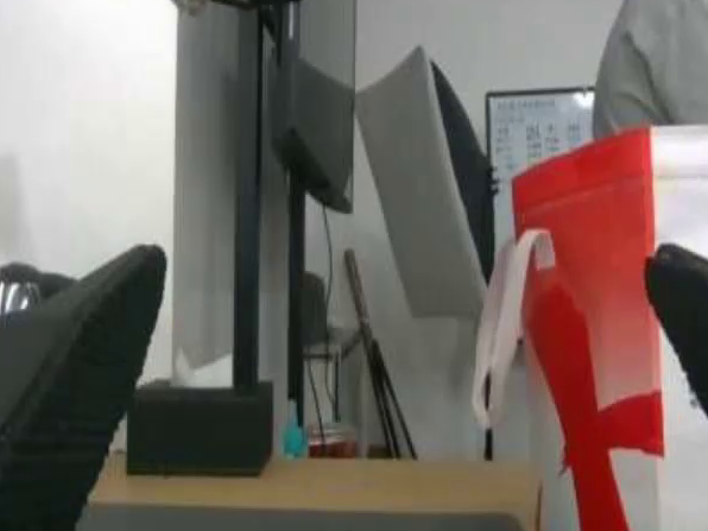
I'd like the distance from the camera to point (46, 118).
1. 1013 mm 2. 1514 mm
1
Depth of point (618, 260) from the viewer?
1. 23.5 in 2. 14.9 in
2
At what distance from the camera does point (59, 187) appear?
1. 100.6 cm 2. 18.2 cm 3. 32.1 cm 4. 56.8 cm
1
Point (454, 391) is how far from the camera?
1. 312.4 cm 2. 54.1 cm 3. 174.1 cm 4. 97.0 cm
1
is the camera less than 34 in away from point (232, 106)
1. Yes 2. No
2
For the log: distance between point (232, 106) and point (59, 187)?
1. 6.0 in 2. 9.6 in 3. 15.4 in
3
